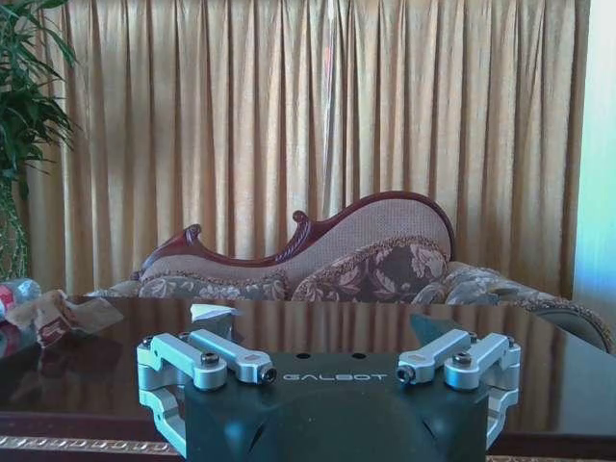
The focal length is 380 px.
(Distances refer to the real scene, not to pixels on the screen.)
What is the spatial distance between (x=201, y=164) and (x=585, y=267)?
2339mm

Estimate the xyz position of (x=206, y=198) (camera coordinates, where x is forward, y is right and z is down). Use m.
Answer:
(2.531, -0.656, -0.229)

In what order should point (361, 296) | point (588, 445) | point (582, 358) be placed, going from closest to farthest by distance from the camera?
point (588, 445) → point (582, 358) → point (361, 296)

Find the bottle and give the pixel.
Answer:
(11, 295)

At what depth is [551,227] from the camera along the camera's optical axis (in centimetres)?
245.6

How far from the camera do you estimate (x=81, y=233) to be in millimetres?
2563

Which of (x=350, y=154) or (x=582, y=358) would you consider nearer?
(x=582, y=358)

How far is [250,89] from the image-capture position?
2.458 metres

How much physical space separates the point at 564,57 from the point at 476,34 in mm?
574

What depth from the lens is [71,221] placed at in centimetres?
254.7

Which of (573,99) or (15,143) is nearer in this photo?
(15,143)

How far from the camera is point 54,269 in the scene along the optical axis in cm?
257.4

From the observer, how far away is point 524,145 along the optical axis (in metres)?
2.463

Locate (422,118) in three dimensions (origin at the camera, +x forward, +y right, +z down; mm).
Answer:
(2473, 773, -750)

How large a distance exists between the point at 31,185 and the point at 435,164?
272.3 cm

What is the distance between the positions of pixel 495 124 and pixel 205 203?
1.987 m

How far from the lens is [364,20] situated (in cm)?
243.6

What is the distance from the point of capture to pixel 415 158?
2.498 metres
